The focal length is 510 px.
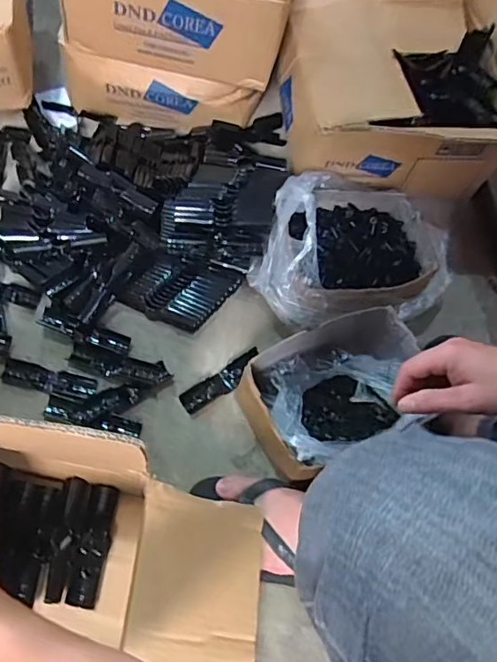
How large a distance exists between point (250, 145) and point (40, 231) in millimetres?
386

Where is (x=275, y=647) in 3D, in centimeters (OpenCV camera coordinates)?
(2.1, 35.9, 57.4)

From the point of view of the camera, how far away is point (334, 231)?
763 millimetres

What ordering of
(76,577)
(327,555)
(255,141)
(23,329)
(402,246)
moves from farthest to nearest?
(255,141) → (402,246) → (23,329) → (76,577) → (327,555)

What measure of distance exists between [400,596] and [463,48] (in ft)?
2.78

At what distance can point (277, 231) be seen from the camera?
0.70 meters

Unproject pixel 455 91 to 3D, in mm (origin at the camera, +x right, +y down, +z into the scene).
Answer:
(284, -347, 836)

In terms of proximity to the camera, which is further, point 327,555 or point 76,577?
point 76,577

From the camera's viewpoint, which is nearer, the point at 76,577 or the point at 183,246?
the point at 76,577

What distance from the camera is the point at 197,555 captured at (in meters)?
0.49

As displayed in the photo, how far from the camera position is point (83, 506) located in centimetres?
56.1

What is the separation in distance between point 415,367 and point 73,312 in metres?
0.43

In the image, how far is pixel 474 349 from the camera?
53.2cm

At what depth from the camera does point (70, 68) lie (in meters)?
0.80

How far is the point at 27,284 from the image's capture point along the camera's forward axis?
27.52 inches

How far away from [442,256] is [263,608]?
51.8 cm

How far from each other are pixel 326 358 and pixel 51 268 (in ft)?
1.32

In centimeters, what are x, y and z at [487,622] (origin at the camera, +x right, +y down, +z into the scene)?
(7.6, 9.9, 18.5)

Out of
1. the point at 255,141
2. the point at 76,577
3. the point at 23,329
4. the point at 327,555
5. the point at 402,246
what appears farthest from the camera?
the point at 255,141

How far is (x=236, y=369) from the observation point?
70.0 centimetres

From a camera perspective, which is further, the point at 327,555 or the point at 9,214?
the point at 9,214

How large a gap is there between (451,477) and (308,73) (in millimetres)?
755

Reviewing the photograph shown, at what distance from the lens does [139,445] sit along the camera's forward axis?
0.37 metres
